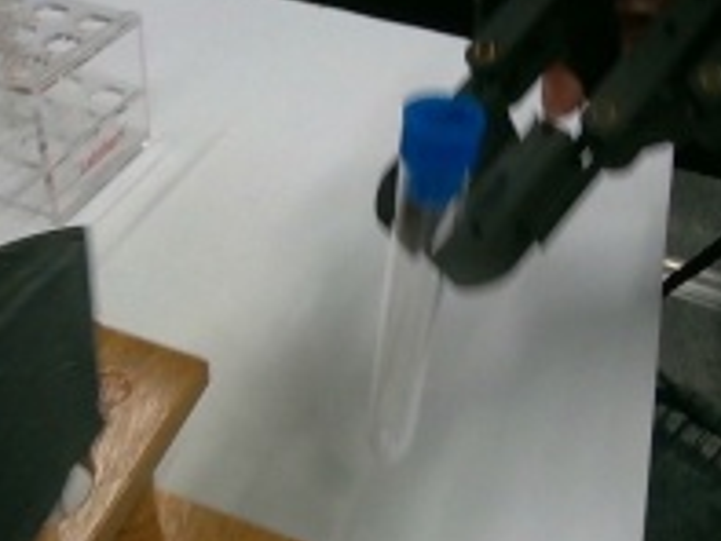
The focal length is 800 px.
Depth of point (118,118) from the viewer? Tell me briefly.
Close to 15.1 in.
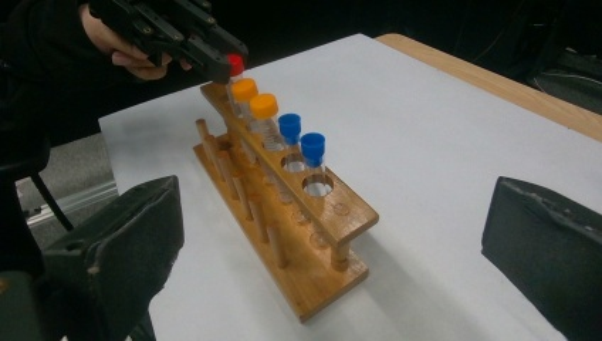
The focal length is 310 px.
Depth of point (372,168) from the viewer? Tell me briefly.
Close to 13.9 in.
